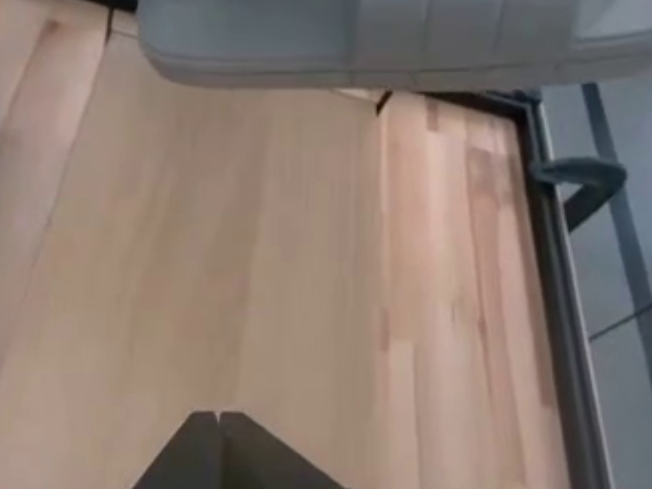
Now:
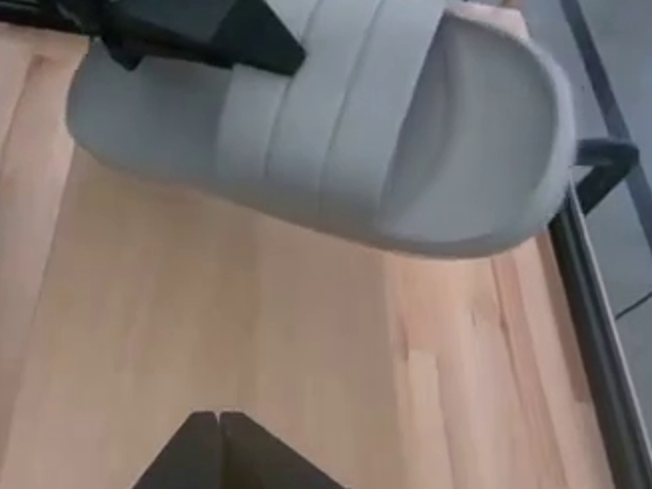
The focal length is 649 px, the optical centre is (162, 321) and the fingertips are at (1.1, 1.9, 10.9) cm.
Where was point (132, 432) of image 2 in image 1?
[117, 399]
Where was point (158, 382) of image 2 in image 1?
[144, 351]
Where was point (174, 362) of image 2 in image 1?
[161, 331]
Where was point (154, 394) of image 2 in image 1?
[139, 364]
